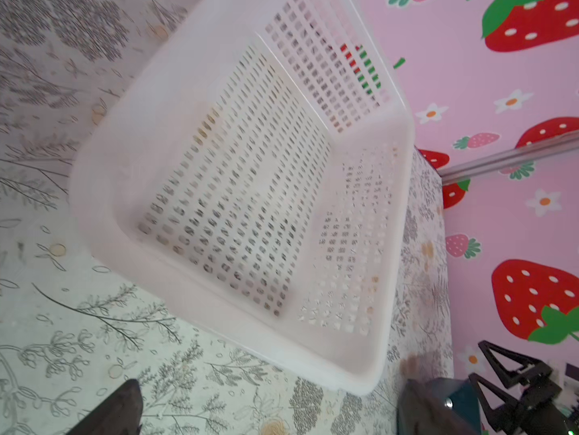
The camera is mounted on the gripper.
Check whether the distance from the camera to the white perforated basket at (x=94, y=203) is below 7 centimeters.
no
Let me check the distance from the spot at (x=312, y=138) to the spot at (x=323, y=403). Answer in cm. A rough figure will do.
33
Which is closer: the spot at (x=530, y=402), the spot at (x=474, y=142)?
spot at (x=530, y=402)
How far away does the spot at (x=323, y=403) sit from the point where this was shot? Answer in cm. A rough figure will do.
33
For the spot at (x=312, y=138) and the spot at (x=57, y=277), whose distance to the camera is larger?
spot at (x=312, y=138)
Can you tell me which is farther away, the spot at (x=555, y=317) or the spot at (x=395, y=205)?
spot at (x=555, y=317)
